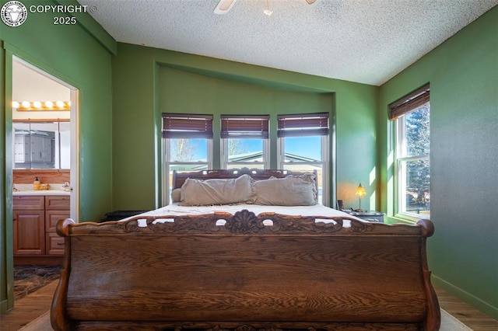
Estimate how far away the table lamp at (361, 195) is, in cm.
351.9
